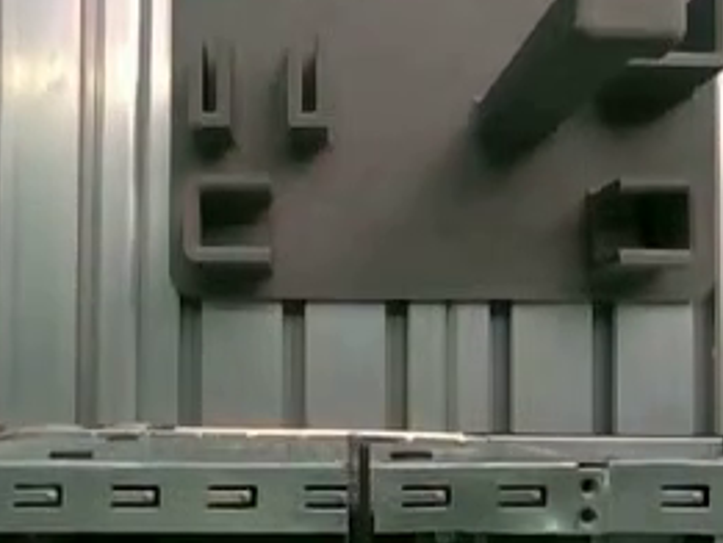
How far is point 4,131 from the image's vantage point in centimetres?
41.8

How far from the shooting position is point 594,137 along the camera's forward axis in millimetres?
430

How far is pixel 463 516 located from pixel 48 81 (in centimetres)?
25.9

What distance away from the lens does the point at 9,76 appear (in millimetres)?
421

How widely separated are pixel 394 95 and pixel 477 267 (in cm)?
7.2

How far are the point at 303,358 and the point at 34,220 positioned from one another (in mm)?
115

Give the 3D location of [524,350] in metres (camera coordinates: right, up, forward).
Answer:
(0.062, -0.031, 0.423)

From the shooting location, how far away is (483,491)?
24.9cm

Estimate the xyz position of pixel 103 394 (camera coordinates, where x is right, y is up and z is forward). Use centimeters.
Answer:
(-9.8, -4.7, 40.9)

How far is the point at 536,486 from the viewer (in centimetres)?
25.0

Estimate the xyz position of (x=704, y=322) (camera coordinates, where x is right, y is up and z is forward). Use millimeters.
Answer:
(131, -20, 431)

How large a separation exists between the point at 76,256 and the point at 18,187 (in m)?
0.035

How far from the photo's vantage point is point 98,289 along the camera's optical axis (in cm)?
41.4

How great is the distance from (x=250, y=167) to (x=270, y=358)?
0.237 feet

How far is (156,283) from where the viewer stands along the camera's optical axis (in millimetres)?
416

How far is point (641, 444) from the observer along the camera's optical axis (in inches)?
16.25

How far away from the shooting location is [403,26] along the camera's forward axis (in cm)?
42.7
